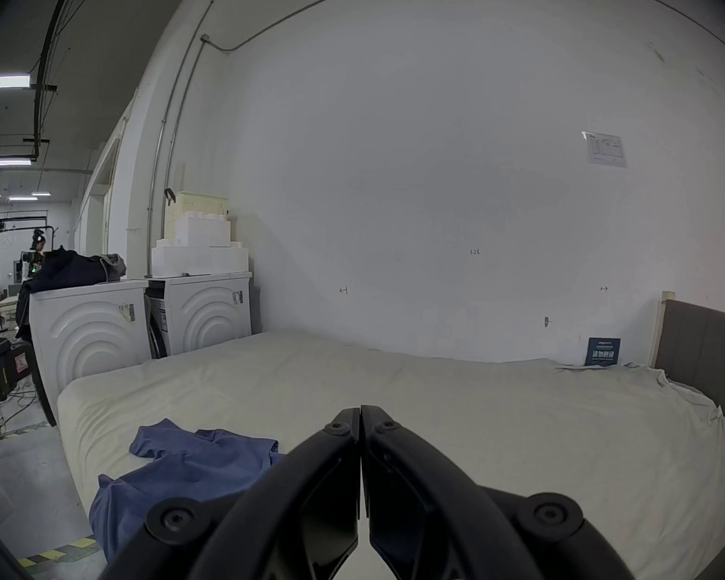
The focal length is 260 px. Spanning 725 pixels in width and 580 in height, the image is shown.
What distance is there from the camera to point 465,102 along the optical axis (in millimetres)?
1001

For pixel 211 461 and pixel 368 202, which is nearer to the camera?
pixel 211 461

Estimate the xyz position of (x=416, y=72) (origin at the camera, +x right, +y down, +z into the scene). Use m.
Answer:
(0.286, -1.167, 1.081)

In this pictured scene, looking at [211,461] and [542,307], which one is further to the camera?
[542,307]

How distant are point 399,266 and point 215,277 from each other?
0.965 metres

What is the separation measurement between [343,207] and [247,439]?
115.2cm

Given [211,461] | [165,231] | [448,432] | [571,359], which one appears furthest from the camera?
[165,231]

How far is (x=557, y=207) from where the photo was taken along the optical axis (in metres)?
0.887

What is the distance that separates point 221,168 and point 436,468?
2.324 m

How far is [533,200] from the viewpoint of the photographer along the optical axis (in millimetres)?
933

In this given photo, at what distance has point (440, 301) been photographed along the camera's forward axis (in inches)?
45.31

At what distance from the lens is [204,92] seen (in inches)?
67.24

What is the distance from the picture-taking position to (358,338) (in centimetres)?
134.7

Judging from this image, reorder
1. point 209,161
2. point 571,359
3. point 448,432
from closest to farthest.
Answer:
point 448,432
point 571,359
point 209,161

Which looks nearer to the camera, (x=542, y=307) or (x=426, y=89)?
(x=542, y=307)

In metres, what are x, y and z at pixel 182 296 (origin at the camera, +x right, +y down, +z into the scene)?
(-0.873, 0.028, 1.094)

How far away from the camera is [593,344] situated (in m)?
0.846

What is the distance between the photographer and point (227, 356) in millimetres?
990

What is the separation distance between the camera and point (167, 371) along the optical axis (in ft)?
2.522

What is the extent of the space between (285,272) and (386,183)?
2.571 ft

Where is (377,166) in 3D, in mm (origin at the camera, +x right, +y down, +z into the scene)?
(73, -622, 1232)

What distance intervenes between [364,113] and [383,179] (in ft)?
1.400

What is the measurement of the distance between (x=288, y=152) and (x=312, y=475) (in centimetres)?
174.8
